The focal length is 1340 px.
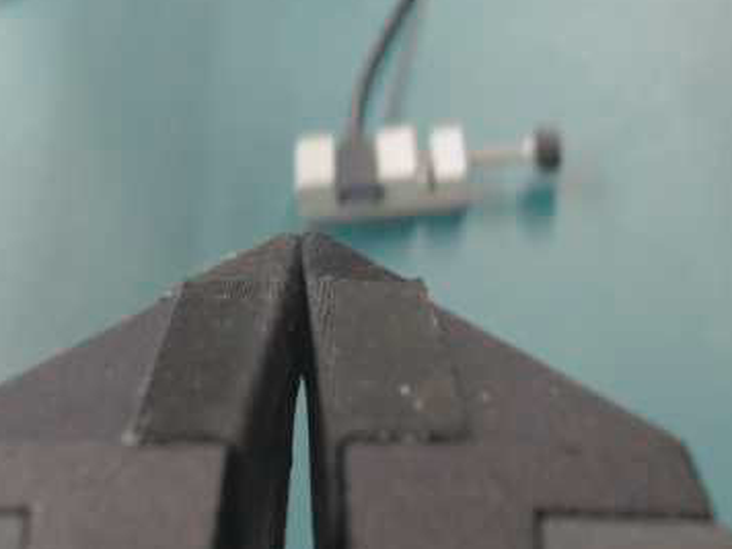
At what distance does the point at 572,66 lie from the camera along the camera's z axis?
521 millimetres

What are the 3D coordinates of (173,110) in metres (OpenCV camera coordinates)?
(-0.076, -0.065, 0.528)

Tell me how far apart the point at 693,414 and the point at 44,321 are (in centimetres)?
21.6

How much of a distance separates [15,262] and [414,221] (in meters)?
0.144

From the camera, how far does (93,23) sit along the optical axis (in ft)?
1.882

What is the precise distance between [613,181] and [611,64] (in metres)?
0.064

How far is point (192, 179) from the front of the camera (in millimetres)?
498

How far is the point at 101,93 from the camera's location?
0.539 m

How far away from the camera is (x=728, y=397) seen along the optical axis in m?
0.413

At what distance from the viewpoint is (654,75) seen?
1.686 feet

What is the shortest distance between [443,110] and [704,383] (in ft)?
0.499

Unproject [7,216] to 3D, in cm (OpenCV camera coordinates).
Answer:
(-13.4, -2.1, 49.3)

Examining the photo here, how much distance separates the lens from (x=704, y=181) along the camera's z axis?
47.4 cm

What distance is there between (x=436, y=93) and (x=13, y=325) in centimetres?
18.2

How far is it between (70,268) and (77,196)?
37mm

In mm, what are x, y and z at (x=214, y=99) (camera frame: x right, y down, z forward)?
(-60, -70, 531)

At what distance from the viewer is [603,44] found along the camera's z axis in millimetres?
528

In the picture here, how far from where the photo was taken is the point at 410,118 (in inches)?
19.99
